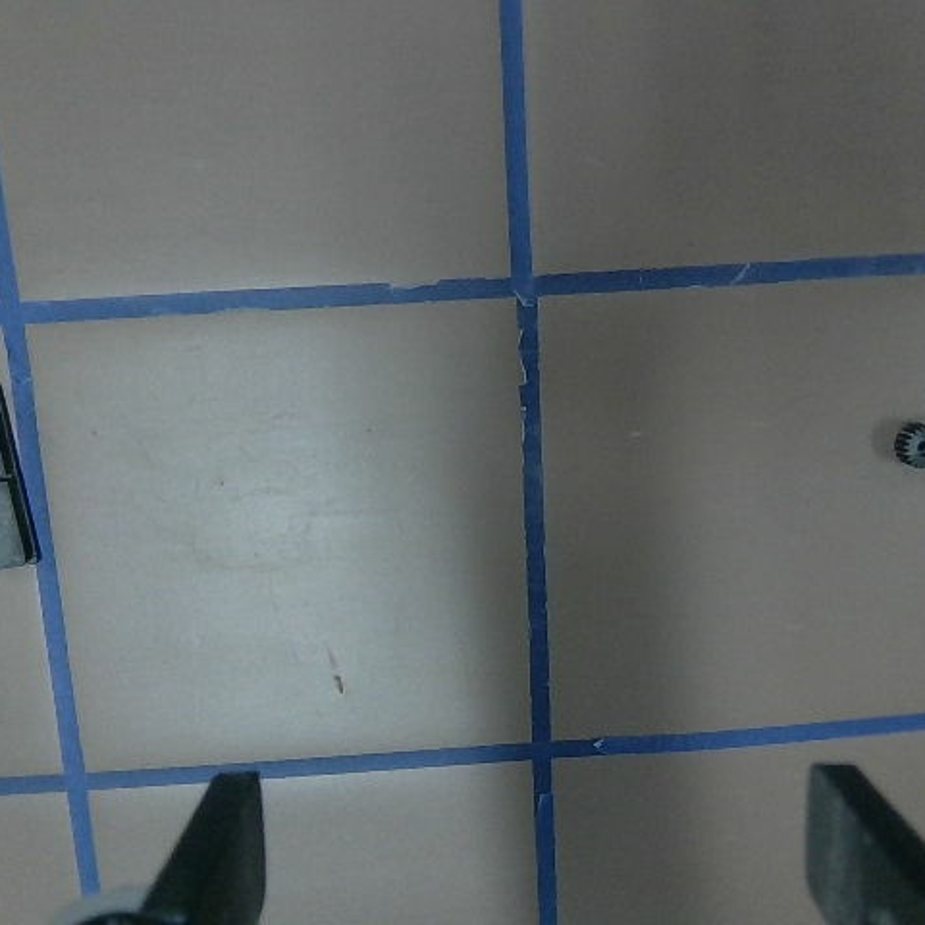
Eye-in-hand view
gripper-frame offset to the small black bearing gear? right: 21.5 centimetres, up: 3.6 centimetres, forward: 29.2 centimetres
